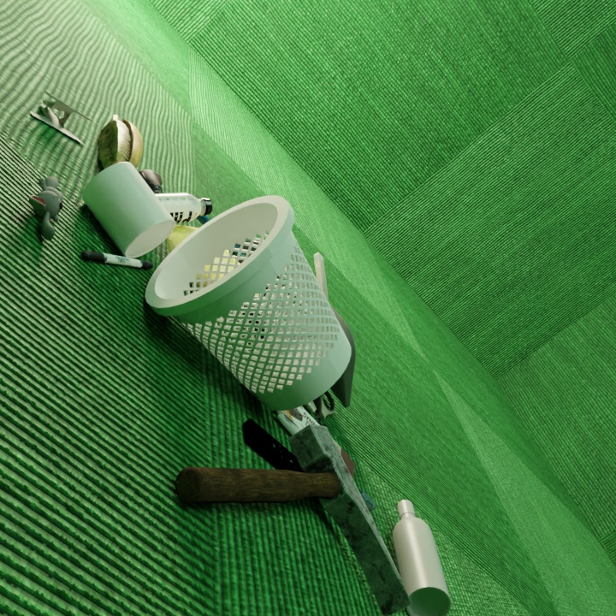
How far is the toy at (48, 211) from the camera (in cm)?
81.9
